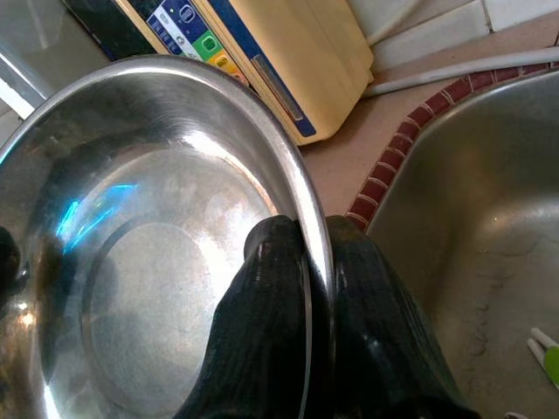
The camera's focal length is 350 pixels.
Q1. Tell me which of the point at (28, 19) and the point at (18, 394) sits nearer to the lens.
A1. The point at (18, 394)

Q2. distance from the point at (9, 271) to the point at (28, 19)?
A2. 13.7 inches

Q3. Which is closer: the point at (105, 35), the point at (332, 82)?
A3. The point at (332, 82)

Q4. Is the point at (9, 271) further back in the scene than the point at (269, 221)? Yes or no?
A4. Yes

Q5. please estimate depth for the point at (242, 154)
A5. 4.8 inches

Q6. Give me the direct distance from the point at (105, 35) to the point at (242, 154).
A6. 14.2 inches

